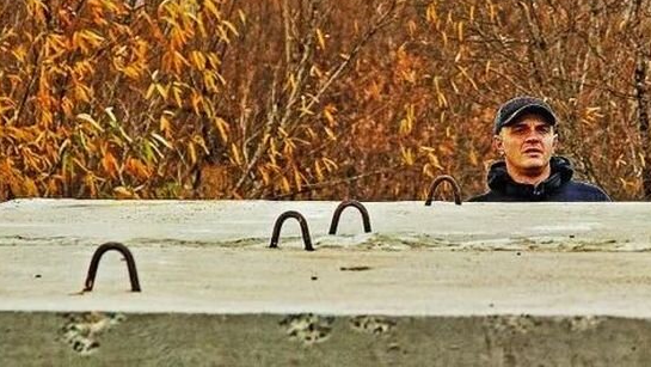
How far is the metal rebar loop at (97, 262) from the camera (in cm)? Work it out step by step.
Opposite edges: (81, 287), (141, 287)
Physical size ≈ 10.5 cm
Size in pixels = 141 − 81 = 60 px
Focal length ≈ 3580 px
Depth = focal length × physical size ÷ size in pixels = 3580 × 10.5 ÷ 60 = 626.5 cm
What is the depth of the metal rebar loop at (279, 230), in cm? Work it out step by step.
Opposite edges: (267, 245), (314, 245)
Physical size ≈ 10.2 cm
Size in pixels = 314 − 267 = 47 px
Depth = focal length × physical size ÷ size in pixels = 3580 × 10.2 ÷ 47 = 776.9 cm
